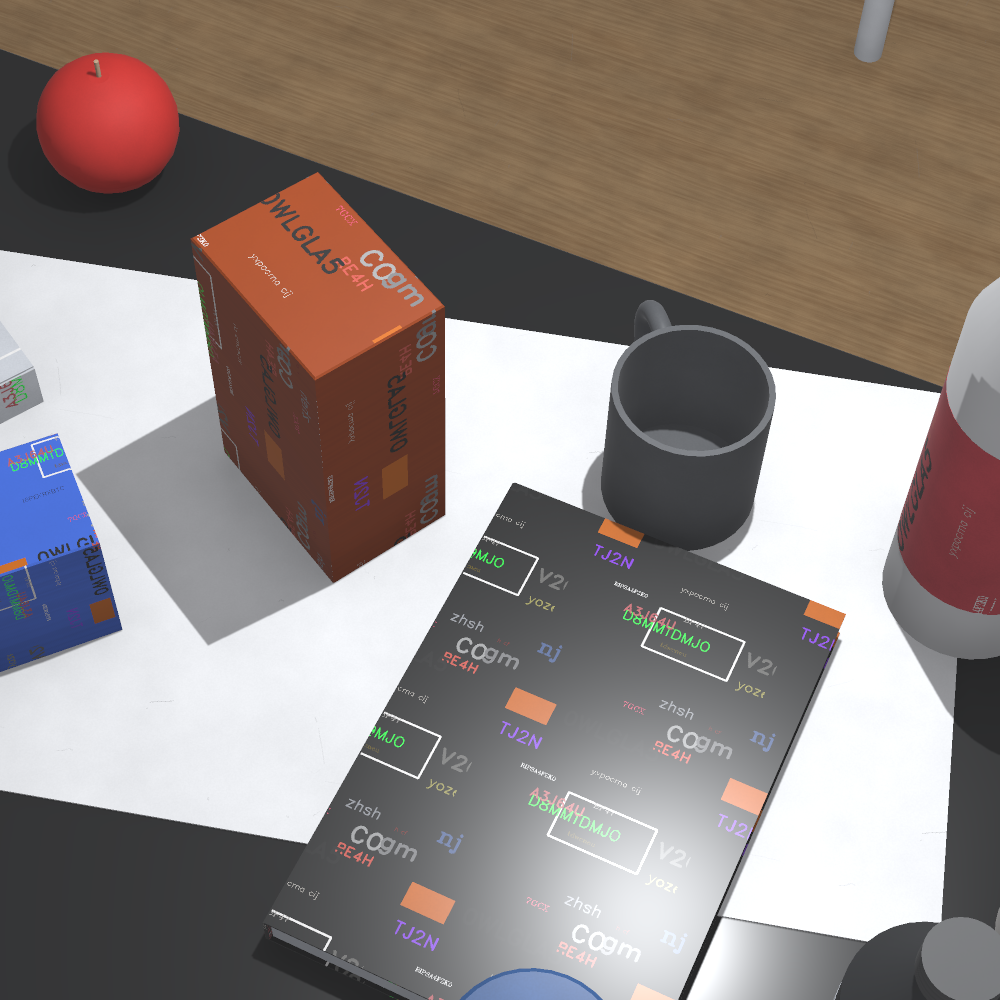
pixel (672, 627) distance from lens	92.1 cm
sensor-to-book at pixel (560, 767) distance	88.1 cm
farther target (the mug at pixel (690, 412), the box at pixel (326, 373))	The mug
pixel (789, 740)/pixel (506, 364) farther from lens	Pixel (506, 364)
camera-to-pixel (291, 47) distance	202.3 cm
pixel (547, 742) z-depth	88.8 cm
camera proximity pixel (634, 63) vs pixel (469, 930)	Pixel (469, 930)
